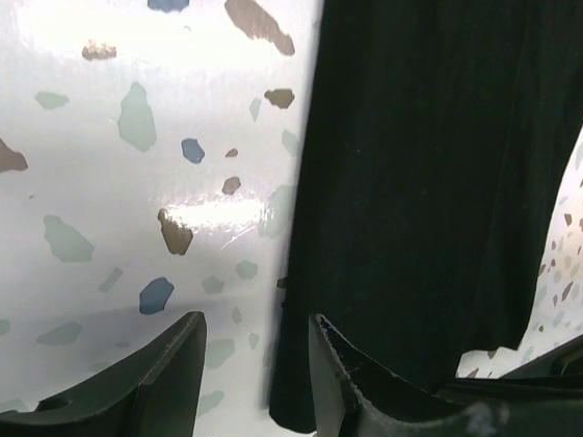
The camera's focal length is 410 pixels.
left or right for the black cloth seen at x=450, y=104 right
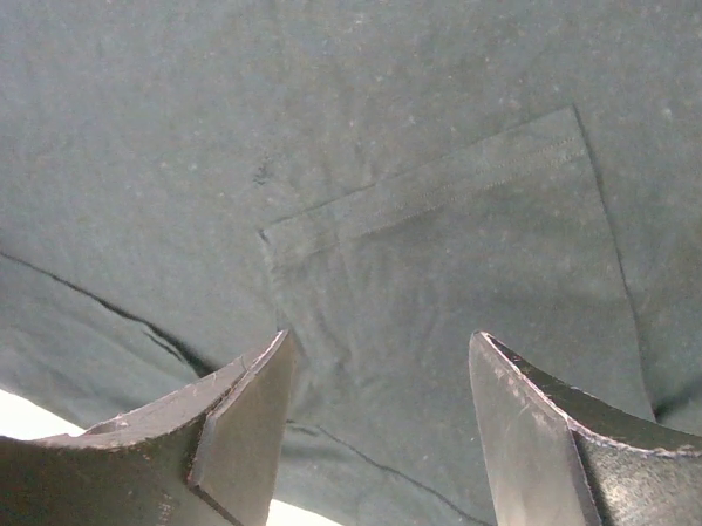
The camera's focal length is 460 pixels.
left or right for the black cloth seen at x=181, y=131 left
